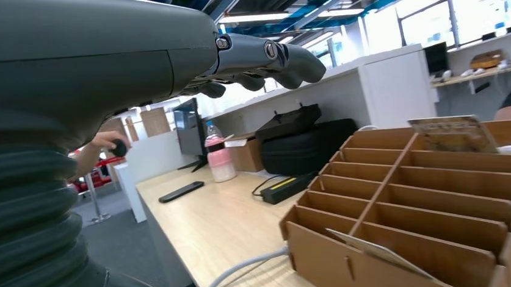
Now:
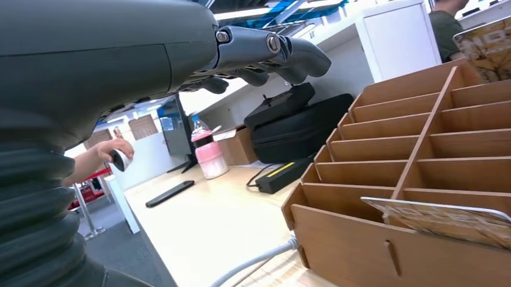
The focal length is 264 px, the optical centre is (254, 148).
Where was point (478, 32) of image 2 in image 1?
[422, 121]
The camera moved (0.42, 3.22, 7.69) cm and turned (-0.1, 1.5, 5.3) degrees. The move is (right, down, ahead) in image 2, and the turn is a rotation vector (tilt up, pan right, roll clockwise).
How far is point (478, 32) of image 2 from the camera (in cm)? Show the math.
Match in image 1: (422, 121)
Lens distortion: small
Without the rotation = (422, 121) rotated by (0.1, -1.5, -5.3) degrees = (409, 106)
Disparity in y = 106 - 32 = 74 px
Pixels from centre = 106 - 148 = -42 px
Depth = (focal length × move down - pixels from centre × move ahead) / disparity = (264 × 3.22 - (-42) × 7.69) / 74 = (850.08 - (-322.98)) / 74 = 1173.06 / 74 = 15.9 cm
